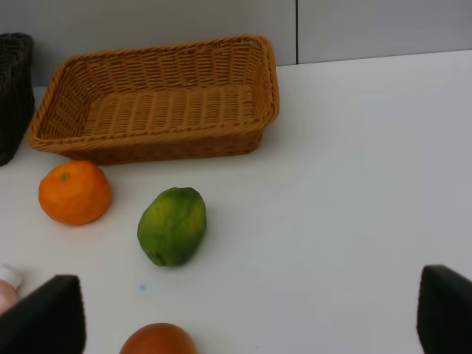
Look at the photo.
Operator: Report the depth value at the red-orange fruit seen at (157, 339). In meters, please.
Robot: I'd estimate 0.349 meters.
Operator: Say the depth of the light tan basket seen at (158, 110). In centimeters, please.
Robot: Roughly 63.6 centimeters from the viewpoint.
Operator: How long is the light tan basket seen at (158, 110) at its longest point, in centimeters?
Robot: Around 29.7 centimeters long.
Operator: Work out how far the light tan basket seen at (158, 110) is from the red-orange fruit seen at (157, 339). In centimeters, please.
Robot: The distance is about 36.5 centimeters.
